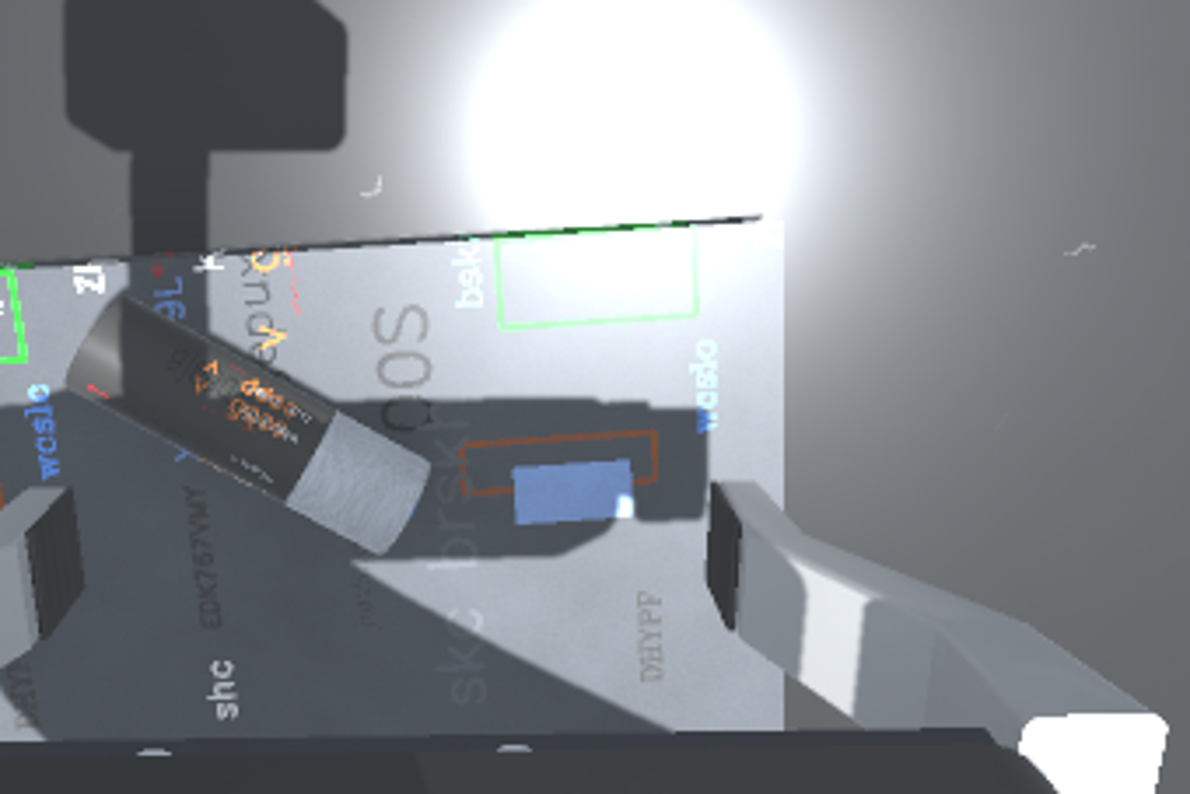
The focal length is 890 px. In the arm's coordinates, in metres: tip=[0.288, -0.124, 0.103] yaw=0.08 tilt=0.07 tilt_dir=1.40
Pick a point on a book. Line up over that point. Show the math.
Book: at (442, 358)
Spot straight below the gripper: (405, 468)
Error right in the picture ~ 0.007 m
Error up in the picture ~ 0.018 m
Picture right, in the arm's axes = (cos(yaw), sin(yaw)) = (cos(0.08), sin(0.08)) = (0.997, 0.080)
Picture up, in the arm's axes = (-sin(yaw), cos(yaw)) = (-0.080, 0.997)
Move = error right * picture right + error up * picture up = 0.007 * (0.997, 0.080) + 0.018 * (-0.080, 0.997) = (0.006, 0.019) m
Target = tip + move = (0.288, -0.124) + (0.006, 0.019) = (0.294, -0.105) m
Distance to move = sqrt(0.006**2 + 0.019**2) = 0.01992 m
Lined up already (within 0.02 m)? 0.01992 < 0.02, so yes
